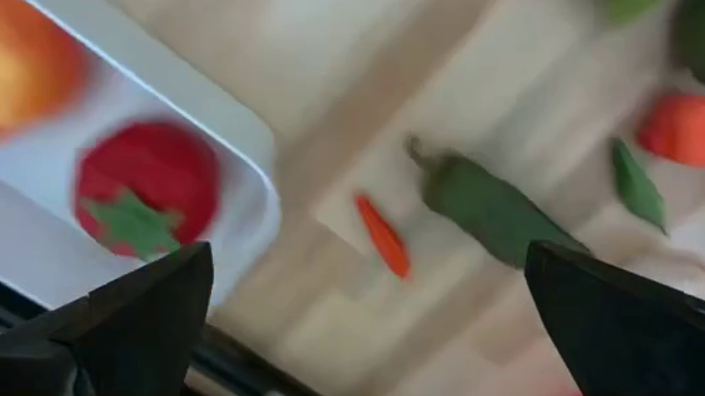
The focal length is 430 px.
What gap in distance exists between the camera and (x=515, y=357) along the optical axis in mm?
297

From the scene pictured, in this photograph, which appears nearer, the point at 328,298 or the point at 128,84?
the point at 128,84

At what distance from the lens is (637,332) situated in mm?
76

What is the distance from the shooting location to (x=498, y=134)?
0.240 m

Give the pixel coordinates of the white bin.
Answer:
(251, 173)

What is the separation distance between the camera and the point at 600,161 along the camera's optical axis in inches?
9.75

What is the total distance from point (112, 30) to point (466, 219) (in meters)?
0.190

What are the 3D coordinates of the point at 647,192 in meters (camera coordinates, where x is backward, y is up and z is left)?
(-0.243, 0.003, -0.164)

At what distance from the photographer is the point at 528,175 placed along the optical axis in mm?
249

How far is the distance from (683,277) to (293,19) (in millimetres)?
285

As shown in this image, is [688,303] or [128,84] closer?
[688,303]

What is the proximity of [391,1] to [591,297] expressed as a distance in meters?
0.176

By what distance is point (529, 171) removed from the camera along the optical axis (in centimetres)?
24.8

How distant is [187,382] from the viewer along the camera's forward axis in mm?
285

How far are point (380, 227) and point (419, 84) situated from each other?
8.3 cm

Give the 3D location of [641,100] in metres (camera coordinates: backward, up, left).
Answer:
(-0.235, 0.053, -0.156)

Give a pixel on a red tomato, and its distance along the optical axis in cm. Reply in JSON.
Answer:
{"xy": [146, 190], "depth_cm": 17.7}

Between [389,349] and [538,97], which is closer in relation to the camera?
[538,97]

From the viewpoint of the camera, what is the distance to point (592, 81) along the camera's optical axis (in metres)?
0.231
